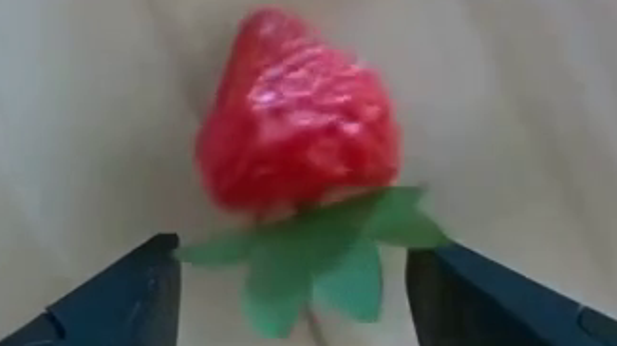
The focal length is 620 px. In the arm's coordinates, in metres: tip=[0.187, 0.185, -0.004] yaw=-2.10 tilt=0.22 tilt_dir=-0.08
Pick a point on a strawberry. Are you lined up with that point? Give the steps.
Strawberry: pixel (297, 139)
Where the gripper would land: (308, 258)
Gap right in the picture ≈ -0.002 m
Gap up in the picture ≈ 0.024 m
Picture right, in the arm's axes = (cos(yaw), sin(yaw)) = (cos(-2.10), sin(-2.10)) = (-0.505, -0.863)
Picture up, in the arm's axes = (-sin(yaw), cos(yaw)) = (0.863, -0.505)
Move = gap right × picture right + gap up × picture up = -0.002 × (-0.505, -0.863) + 0.024 × (0.863, -0.505) = (0.022, -0.010) m
Target = tip + move = (0.187, 0.185) + (0.022, -0.010) = (0.209, 0.175) m
Distance to move = √(0.022² + (-0.010)²) = 0.024 m
Lined up (within 0.02 m)? 0.024 ≥ 0.02, so no
